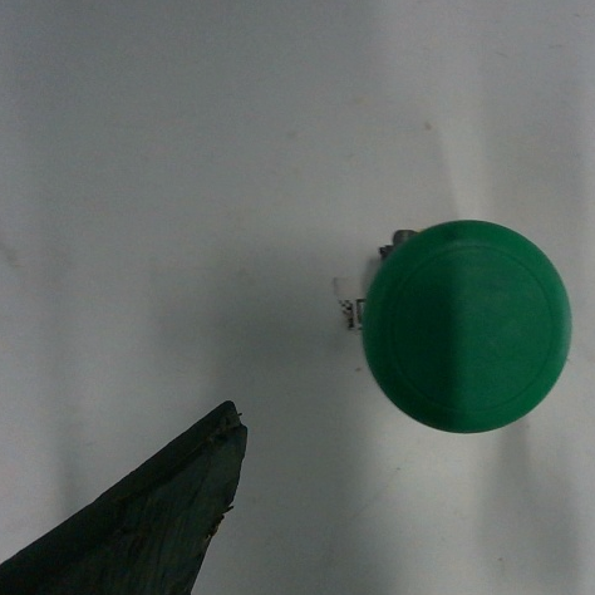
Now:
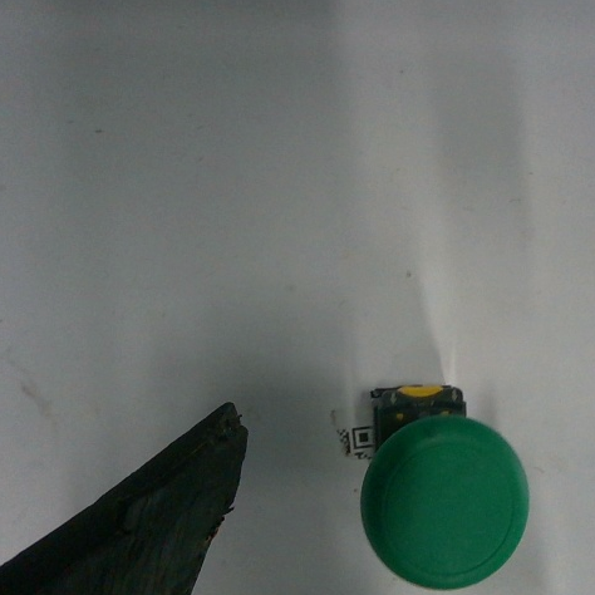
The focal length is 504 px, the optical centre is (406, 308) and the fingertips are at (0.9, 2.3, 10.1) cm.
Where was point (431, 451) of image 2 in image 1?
[453, 254]
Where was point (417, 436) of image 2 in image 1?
[433, 241]
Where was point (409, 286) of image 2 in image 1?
[428, 140]
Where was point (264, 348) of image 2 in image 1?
[259, 204]
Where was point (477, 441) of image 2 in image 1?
[512, 250]
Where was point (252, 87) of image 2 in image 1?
out of view
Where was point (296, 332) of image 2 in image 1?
[297, 187]
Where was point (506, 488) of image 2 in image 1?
[546, 311]
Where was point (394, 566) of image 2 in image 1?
[400, 396]
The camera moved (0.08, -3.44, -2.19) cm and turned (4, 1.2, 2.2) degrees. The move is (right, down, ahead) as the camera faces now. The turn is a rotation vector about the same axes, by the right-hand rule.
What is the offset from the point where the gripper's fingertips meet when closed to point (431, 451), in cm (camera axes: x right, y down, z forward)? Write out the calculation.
Same point in image 1: (453, 254)
Lens distortion: small
With the camera's turn undone = (453, 254) rotated by (-4, -1.2, -2.2) degrees = (441, 288)
Disparity in y = 288 - 451 = -163 px
Pixels from centre = 288 - 308 = -20 px
Depth = (focal length × move down - pixels from centre × move ahead) / disparity = (504 × (-3.44) - (-20) × (-2.19)) / (-163) = (-1733.76 - 43.8) / (-163) = -1777.56 / (-163) = 10.9 cm
Right of the camera = (x - centre x) × depth / focal length = (431 - 406) × 10.9 / 504 = 0.5 cm
Down from the camera = (y - centre y) × depth / focal length = (451 - 308) × 10.9 / 504 = 3.1 cm
Offset = (right, down, depth) - fingertips = (0.5, 3.1, 10.9) - (0.9, 2.3, 10.1) = (-0.4, 0.8, 0.8) cm
If I closed now, would that point be between the fingertips? maybe
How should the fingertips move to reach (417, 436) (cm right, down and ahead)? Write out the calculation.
Same point in image 1: (433, 241)
Lens distortion: small
With the camera's turn undone = (433, 241) rotated by (-4, -1.2, -2.2) degrees = (420, 276)
Disparity in y = 276 - 436 = -160 px
Pixels from centre = 276 - 308 = -32 px
Depth = (focal length × move down - pixels from centre × move ahead) / disparity = (504 × (-3.44) - (-32) × (-2.19)) / (-160) = (-1733.76 - 70.08) / (-160) = -1803.84 / (-160) = 11.3 cm
Right of the camera = (x - centre x) × depth / focal length = (417 - 406) × 11.3 / 504 = 0.2 cm
Down from the camera = (y - centre y) × depth / focal length = (436 - 308) × 11.3 / 504 = 2.9 cm
Offset = (right, down, depth) - fingertips = (0.2, 2.9, 11.3) - (0.9, 2.3, 10.1) = (-0.7, 0.6, 1.2) cm
If I closed now, would that point be between the fingertips? maybe
